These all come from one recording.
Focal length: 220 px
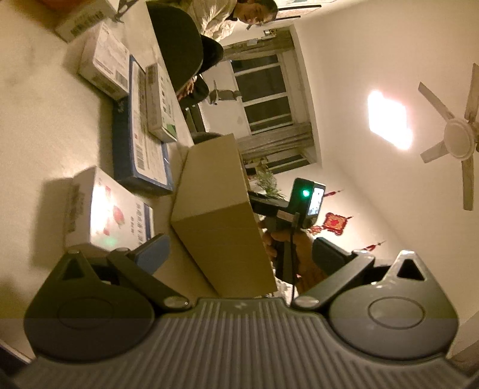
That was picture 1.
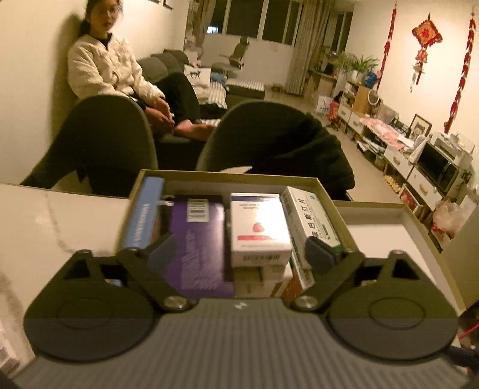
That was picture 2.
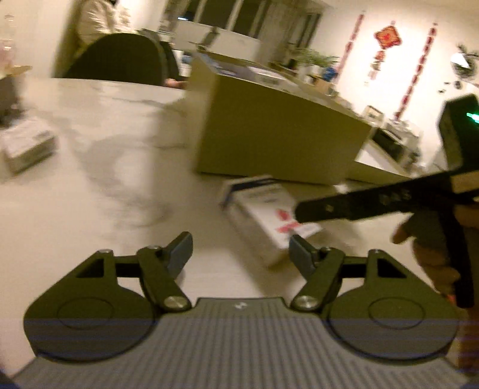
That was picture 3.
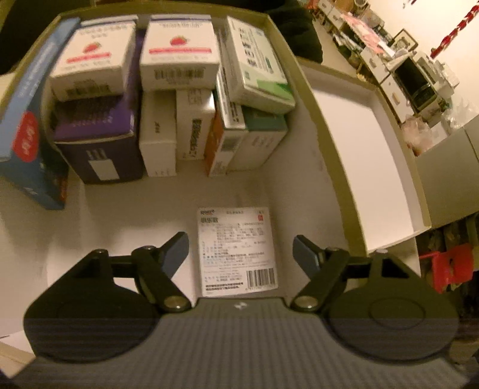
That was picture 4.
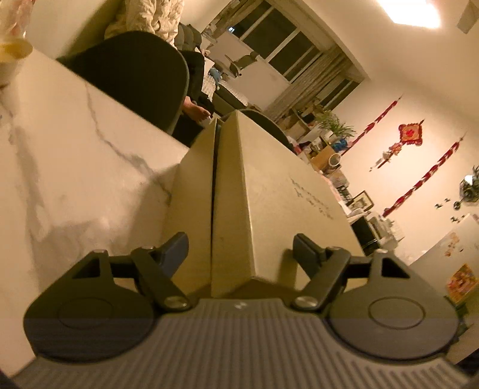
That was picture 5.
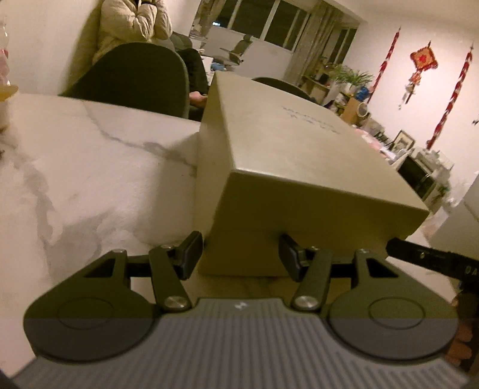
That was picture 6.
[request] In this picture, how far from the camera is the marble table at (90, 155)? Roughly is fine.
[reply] 254 mm
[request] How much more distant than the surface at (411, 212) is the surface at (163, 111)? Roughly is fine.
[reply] 411 mm
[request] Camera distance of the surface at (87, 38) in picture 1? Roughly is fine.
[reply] 156 mm
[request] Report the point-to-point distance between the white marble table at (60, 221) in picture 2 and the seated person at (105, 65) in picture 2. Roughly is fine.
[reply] 801 mm
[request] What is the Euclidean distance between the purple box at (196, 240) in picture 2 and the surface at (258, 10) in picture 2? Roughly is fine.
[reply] 4692 mm
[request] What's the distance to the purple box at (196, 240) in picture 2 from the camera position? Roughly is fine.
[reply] 228 mm
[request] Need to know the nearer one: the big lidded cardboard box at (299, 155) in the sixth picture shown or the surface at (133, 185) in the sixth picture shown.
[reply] the big lidded cardboard box at (299, 155) in the sixth picture shown
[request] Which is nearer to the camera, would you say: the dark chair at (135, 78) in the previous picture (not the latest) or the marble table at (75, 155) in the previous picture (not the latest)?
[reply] the marble table
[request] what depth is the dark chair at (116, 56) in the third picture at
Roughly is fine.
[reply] 576 mm
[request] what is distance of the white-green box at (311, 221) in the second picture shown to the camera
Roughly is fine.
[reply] 241 mm
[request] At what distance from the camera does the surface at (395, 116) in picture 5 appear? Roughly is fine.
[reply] 2599 mm
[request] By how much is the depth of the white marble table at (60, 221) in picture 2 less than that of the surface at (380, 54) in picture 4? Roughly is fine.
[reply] 1336 mm
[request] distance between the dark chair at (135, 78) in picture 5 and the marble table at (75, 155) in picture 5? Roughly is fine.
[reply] 423 mm
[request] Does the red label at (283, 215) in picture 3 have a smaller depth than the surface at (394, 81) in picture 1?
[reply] yes
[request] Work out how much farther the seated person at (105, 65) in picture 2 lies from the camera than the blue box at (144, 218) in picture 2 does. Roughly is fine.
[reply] 540 mm
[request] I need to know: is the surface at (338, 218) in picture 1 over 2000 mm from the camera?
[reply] yes
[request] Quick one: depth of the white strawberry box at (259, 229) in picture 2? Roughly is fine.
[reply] 217 mm
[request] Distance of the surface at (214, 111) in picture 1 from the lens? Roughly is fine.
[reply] 4512 mm
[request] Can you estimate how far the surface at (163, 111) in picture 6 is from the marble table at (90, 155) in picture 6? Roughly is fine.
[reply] 371 mm
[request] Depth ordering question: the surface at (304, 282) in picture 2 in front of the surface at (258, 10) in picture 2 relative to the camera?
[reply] yes
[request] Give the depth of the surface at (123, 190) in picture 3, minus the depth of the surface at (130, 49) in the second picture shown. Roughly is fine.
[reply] -700 mm
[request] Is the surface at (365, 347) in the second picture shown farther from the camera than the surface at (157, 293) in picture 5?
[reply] no
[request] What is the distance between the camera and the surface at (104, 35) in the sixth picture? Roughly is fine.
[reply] 709 mm
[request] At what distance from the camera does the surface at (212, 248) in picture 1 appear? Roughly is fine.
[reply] 321 mm
